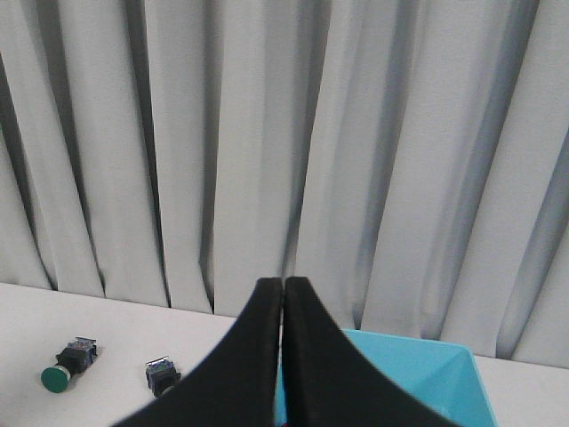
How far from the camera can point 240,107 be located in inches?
22.11

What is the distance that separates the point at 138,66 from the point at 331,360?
0.60 metres

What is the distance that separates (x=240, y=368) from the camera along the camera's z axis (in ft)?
0.23

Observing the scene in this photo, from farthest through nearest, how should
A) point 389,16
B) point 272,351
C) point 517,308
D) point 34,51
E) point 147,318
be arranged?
point 147,318 > point 517,308 > point 34,51 > point 389,16 > point 272,351

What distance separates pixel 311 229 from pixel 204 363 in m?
0.55

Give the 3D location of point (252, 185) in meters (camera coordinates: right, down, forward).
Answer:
(-0.040, -0.025, 0.605)

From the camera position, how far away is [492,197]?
0.56 m

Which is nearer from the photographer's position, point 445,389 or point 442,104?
point 442,104

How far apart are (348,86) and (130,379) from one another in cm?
49.5

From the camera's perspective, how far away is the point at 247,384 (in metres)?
0.07

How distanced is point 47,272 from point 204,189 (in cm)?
36.5

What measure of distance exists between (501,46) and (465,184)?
0.572 ft

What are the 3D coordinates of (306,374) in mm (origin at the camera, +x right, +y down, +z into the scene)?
(4, 27, 71)

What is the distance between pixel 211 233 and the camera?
0.69m

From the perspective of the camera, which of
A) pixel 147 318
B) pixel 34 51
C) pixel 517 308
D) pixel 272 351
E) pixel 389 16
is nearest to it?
pixel 272 351

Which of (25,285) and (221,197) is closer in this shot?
(221,197)

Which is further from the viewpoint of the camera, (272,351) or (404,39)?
(404,39)

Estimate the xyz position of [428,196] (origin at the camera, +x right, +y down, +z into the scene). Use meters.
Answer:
(0.191, -0.009, 0.572)

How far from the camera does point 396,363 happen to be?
0.58 meters

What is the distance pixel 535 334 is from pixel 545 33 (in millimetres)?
428

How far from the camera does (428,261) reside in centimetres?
62.1

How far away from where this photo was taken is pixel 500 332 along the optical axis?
67.4 centimetres

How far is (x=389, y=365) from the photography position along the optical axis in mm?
583
